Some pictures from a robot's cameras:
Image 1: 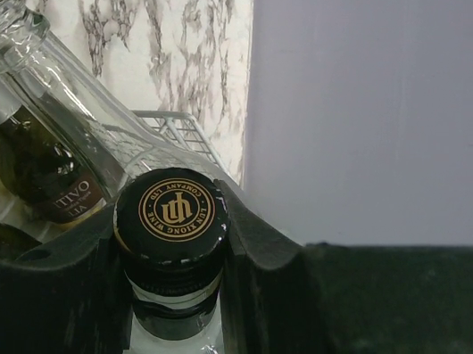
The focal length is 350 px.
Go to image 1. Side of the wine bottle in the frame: left.
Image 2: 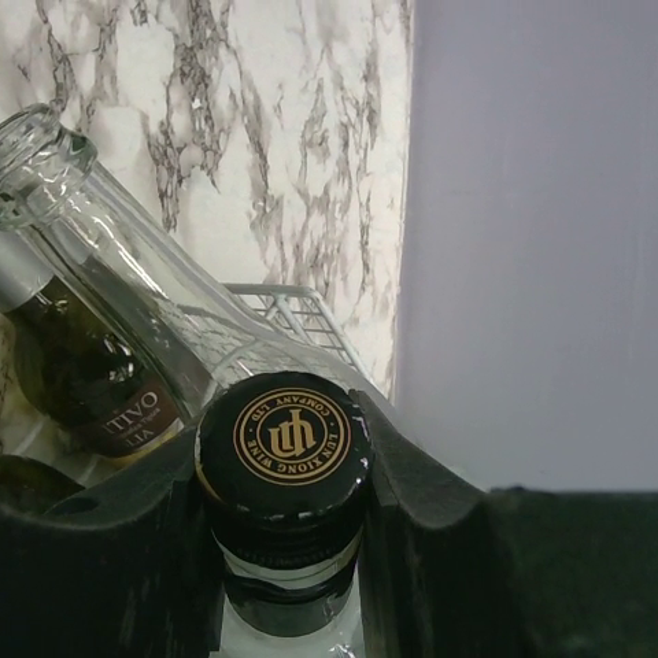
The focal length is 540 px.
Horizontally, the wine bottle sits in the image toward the left.
